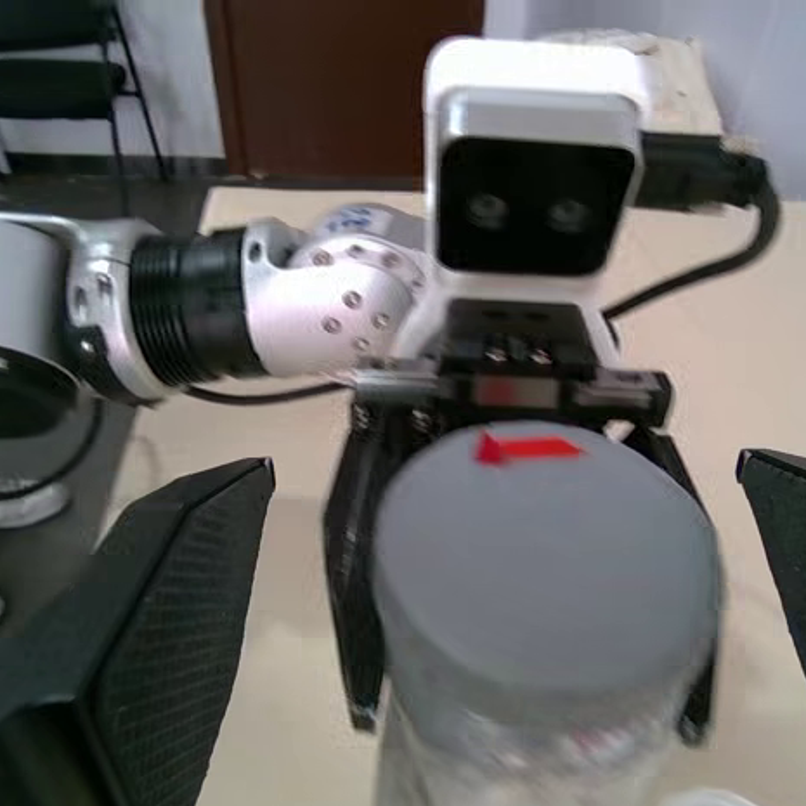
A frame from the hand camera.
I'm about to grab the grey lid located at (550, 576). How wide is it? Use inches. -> About 1.9 in, judging by the image.
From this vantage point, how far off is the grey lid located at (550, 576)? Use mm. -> Roughly 86 mm from the viewpoint.
